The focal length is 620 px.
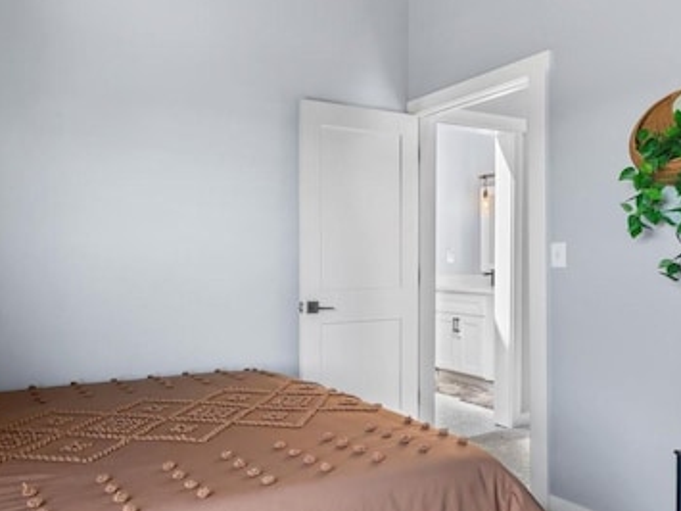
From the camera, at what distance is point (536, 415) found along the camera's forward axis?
122 inches

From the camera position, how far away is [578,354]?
2965 mm

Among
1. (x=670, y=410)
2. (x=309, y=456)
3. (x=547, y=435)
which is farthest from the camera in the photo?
(x=547, y=435)

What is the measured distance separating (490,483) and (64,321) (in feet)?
6.45

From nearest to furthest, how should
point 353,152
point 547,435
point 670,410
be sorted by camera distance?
1. point 670,410
2. point 547,435
3. point 353,152

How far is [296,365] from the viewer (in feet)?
11.5

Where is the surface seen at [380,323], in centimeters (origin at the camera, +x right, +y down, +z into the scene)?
(22, 41, 377)

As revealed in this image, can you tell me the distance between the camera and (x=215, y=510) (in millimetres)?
1411

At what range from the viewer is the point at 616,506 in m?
2.80

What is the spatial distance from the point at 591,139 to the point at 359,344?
63.3 inches

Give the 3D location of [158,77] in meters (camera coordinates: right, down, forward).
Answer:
(-0.91, -0.88, 3.04)

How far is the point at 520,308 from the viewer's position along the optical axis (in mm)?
4521

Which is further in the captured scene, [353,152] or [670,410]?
[353,152]

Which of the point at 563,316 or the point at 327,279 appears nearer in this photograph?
the point at 563,316

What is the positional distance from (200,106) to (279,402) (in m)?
1.62

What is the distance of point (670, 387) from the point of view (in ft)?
8.60

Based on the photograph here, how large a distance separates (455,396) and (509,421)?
94cm

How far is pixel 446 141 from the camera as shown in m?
6.93

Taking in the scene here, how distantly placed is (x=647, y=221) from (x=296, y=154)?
1735 mm

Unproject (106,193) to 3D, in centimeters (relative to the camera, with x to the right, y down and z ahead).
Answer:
(-113, -30, 288)

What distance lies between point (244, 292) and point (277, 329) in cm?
29

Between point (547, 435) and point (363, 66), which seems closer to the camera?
point (547, 435)

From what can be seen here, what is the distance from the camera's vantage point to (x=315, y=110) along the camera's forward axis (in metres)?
3.51
